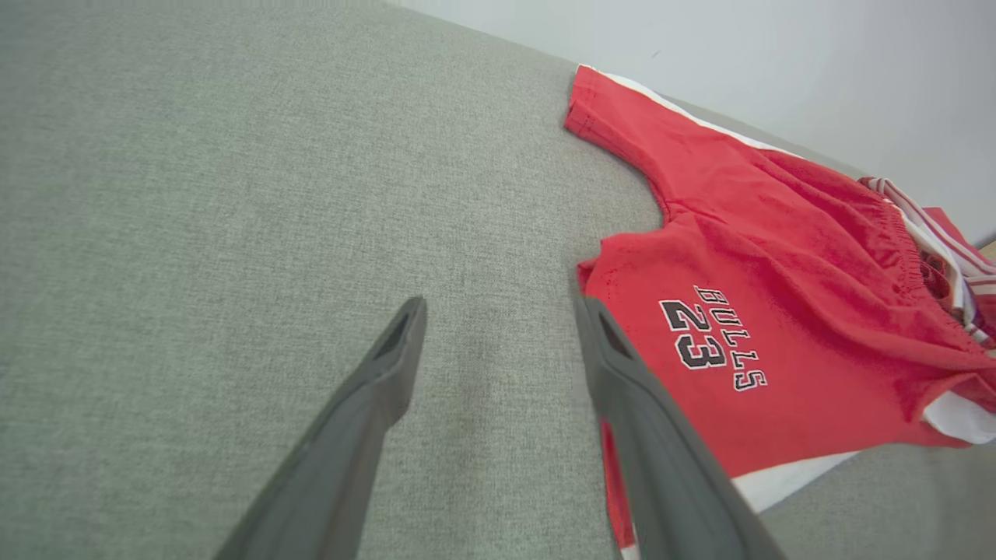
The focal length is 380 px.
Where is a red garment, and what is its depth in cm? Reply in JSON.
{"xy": [800, 343], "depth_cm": 21.5}
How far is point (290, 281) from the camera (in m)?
0.15
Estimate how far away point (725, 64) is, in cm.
58.2
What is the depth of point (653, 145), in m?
0.28
